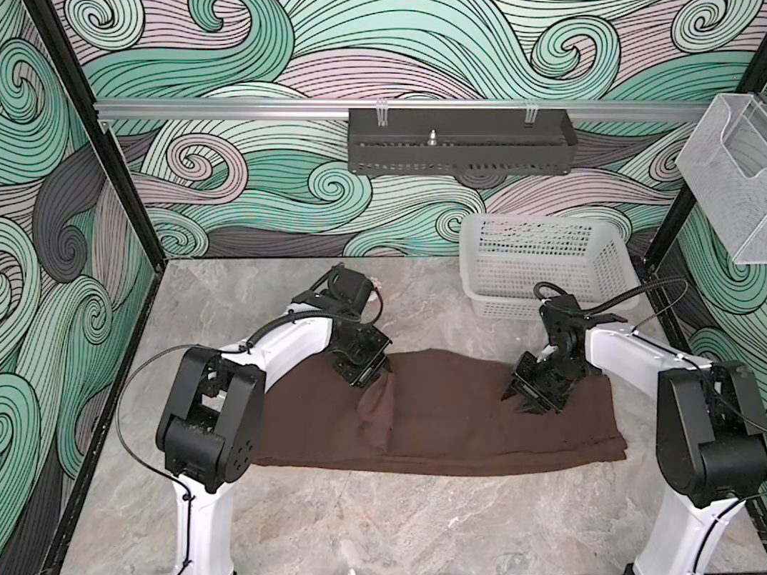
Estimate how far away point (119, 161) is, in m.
1.06
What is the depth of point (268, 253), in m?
1.27
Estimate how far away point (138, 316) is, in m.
1.19
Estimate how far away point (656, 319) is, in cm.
114.8
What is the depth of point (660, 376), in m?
0.54
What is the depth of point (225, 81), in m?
0.96
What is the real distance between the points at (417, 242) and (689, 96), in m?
0.61
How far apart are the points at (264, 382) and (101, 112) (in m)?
0.74
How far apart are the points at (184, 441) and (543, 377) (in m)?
0.56
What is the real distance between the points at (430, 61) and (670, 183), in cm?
60.3
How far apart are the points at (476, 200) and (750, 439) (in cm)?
77.8
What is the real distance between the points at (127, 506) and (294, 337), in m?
0.49
